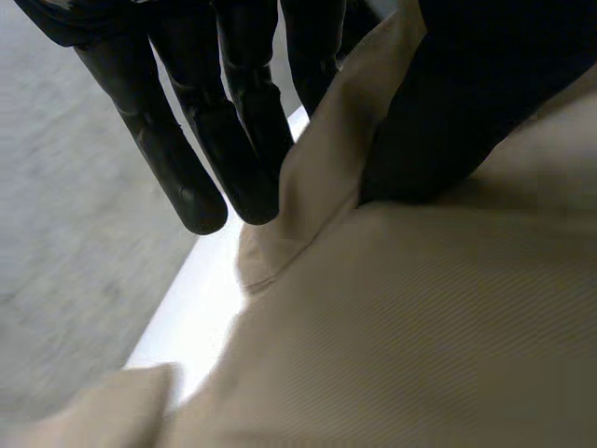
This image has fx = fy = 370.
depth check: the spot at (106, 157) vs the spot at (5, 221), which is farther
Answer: spot at (106, 157)
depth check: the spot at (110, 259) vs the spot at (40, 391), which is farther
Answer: spot at (110, 259)
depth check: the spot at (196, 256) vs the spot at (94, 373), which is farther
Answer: spot at (196, 256)
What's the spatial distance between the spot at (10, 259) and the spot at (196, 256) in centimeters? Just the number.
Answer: 24.7
